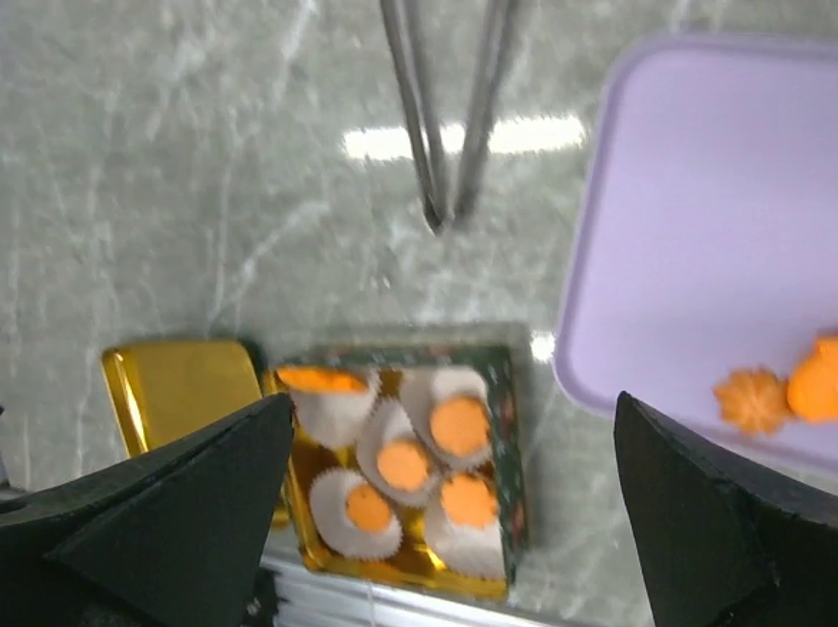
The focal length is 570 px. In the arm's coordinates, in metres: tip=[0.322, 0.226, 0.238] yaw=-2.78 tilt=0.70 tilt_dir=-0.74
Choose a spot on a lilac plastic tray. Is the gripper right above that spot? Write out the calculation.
Lilac plastic tray: pixel (749, 218)
Spot straight below the gripper: (594, 282)
Gap right in the image ≈ 0.084 m
Gap up in the image ≈ 0.040 m
Image right, in the arm's axes = (cos(yaw), sin(yaw)) = (cos(-2.78), sin(-2.78)) = (-0.935, -0.354)
Image up, in the arm's axes = (-sin(yaw), cos(yaw)) = (0.354, -0.935)
Move = gap right × image right + gap up × image up = 0.084 × (-0.935, -0.354) + 0.040 × (0.354, -0.935) = (-0.064, -0.067) m
Target = tip + move = (0.322, 0.226) + (-0.064, -0.067) = (0.258, 0.159) m
Distance to move = √((-0.064)² + (-0.067)²) = 0.093 m
Lined up (within 0.02 m)? 0.093 ≥ 0.02, so no
